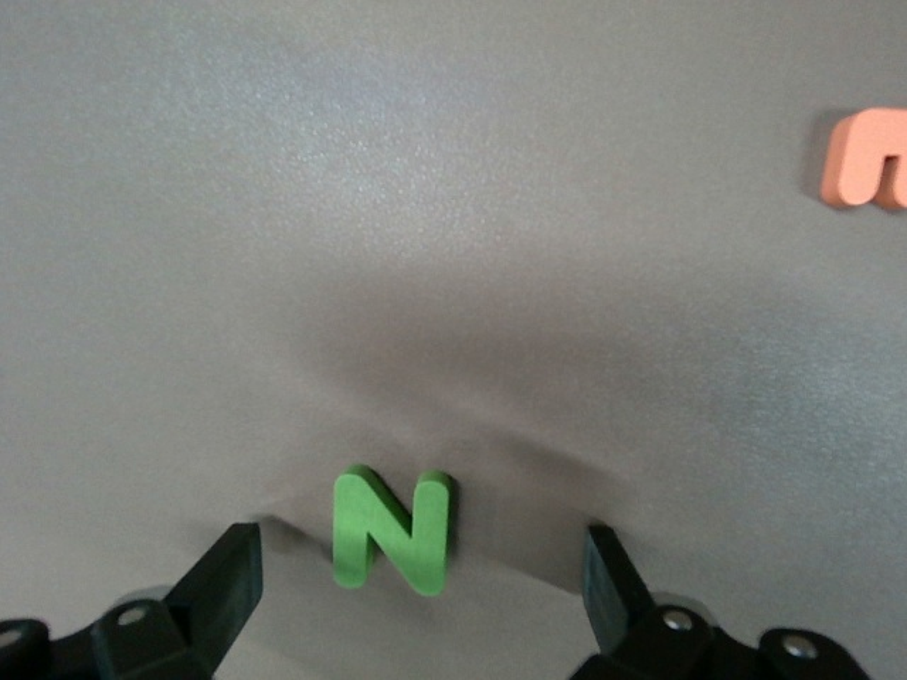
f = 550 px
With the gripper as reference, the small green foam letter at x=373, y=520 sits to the left.
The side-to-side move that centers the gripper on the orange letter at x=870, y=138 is 10cm to the right.
